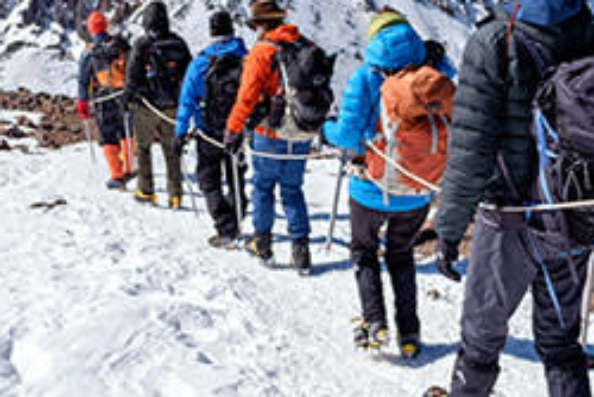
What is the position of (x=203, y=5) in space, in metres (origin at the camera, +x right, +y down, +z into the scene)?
(-9.14, -18.75, 74.69)

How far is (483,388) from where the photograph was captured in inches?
216

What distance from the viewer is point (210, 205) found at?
10764 millimetres

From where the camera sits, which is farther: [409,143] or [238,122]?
[238,122]

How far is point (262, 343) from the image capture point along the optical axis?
7331 millimetres

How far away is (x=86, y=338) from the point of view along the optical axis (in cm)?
672

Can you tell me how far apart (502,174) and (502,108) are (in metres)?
0.45

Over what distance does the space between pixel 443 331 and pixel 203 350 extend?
2.46 m

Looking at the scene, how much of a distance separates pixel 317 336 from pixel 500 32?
387cm

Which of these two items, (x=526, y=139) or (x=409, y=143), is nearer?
(x=526, y=139)

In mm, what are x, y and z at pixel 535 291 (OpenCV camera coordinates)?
(1521, 577, 5089)

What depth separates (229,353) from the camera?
705 centimetres

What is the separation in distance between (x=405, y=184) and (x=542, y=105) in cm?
204

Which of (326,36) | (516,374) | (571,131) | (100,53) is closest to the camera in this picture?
(571,131)

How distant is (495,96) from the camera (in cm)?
480

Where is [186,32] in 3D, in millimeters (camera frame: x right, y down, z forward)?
(-9953, -15005, 69378)

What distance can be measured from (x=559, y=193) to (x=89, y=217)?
27.4 ft

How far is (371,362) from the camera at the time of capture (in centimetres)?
719

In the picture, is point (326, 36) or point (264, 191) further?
point (326, 36)

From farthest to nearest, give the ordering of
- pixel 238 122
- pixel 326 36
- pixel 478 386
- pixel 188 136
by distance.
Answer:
1. pixel 326 36
2. pixel 188 136
3. pixel 238 122
4. pixel 478 386

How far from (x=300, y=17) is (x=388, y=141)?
7057cm

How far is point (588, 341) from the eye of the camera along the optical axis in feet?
25.8

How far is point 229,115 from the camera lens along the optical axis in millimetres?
10031
